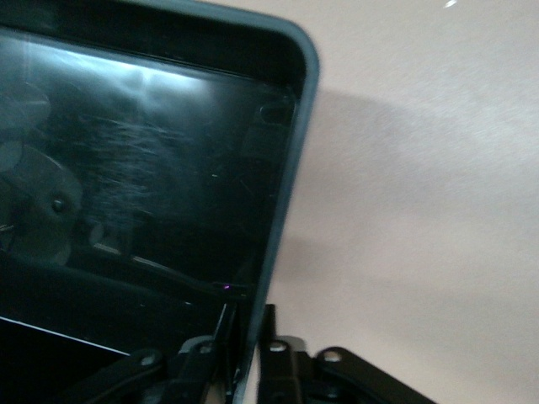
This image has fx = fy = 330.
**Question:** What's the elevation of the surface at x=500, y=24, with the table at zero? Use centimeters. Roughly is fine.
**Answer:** approximately 0 cm

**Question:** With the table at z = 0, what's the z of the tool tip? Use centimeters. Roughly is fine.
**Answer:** approximately 6 cm

